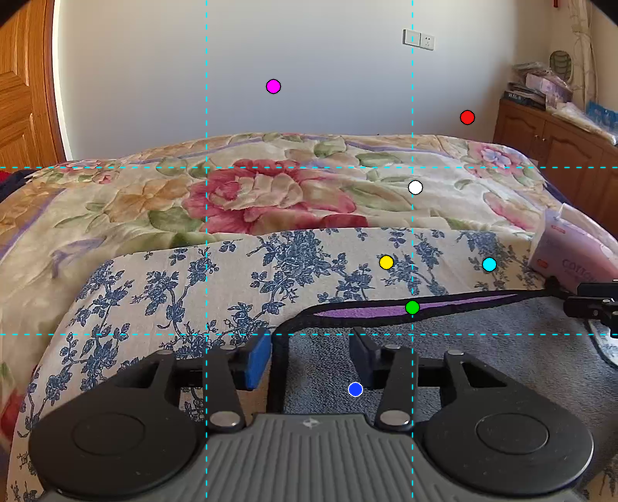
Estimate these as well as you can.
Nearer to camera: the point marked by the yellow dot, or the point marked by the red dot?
point marked by the yellow dot
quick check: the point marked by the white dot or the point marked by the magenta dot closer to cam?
point marked by the white dot
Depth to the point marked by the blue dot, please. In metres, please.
0.157
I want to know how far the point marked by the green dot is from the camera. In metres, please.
0.223
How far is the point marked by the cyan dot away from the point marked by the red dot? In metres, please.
1.531
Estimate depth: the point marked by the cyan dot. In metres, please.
0.283
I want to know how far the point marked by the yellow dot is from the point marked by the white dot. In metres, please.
0.281
